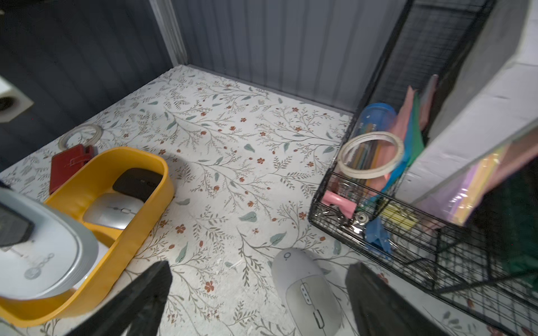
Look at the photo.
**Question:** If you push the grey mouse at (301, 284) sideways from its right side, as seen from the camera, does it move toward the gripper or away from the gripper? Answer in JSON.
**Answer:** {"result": "toward the gripper"}

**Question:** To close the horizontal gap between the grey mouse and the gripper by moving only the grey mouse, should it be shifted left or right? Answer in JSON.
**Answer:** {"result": "left"}

